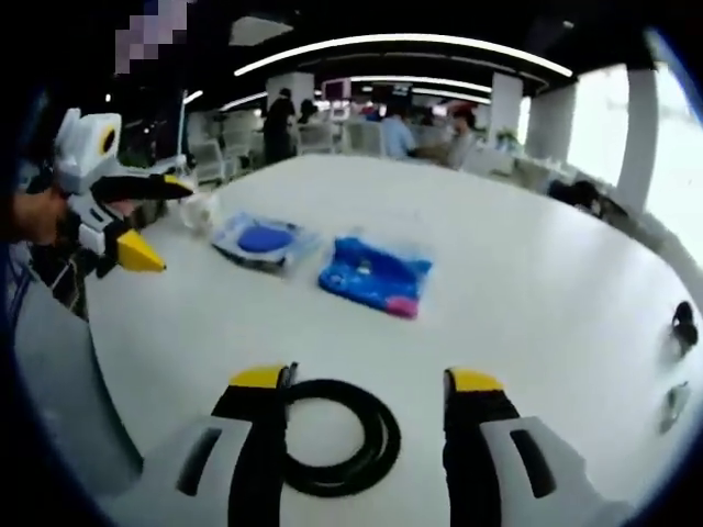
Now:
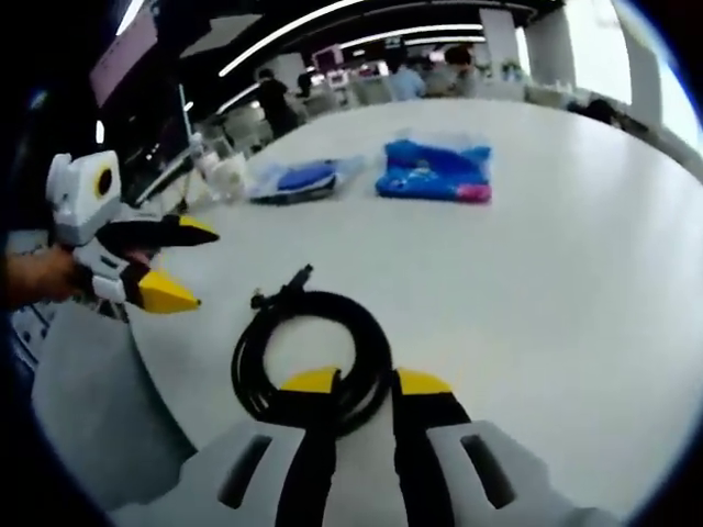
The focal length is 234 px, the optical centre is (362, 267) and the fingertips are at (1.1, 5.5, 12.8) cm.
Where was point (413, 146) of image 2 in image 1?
[360, 247]
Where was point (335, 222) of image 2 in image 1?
[275, 305]
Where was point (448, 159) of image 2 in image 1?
[391, 265]
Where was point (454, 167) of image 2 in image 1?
[393, 274]
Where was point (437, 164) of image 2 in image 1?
[379, 268]
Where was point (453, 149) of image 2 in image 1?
[397, 257]
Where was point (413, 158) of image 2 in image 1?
[359, 256]
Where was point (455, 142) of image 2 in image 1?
[403, 248]
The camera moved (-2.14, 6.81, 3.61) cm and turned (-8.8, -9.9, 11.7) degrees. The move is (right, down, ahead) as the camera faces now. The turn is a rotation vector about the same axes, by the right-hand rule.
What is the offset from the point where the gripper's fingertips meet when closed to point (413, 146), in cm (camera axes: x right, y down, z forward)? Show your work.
Match in image 1: (360, 247)
Lens distortion: too large to triangulate
Depth by eye ≈ 24.4 cm
Right of the camera ≈ 6.0 cm
Down from the camera ≈ -14.3 cm
Offset = (right, down, depth) - fingertips = (6.0, -14.3, 24.4) - (1.1, 5.5, 12.8) = (4.9, -19.8, 11.6) cm
Between the fingers? no
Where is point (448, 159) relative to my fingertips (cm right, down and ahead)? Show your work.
Match in image 1: (391, 265)
Lens distortion: too large to triangulate
Depth by eye ≈ 23.7 cm
Right of the camera ≈ 10.0 cm
Down from the camera ≈ -12.5 cm
Offset = (right, down, depth) - fingertips = (10.0, -12.5, 23.7) - (1.1, 5.5, 12.8) = (8.9, -18.0, 10.9) cm
Between the fingers? no
